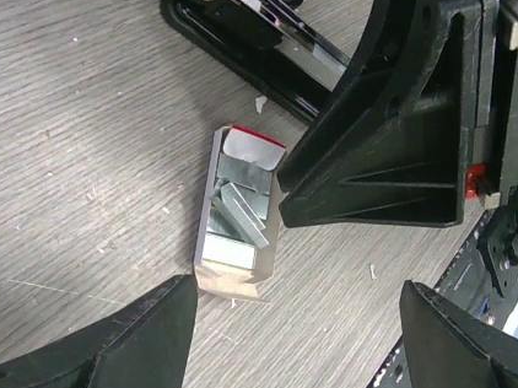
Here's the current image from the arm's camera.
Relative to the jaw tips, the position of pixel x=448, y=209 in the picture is higher.
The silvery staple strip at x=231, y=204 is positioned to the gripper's left.
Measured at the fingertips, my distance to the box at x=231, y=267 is 9.1 cm.
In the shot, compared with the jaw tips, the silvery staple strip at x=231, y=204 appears higher.
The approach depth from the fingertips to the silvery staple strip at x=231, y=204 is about 7.8 cm.
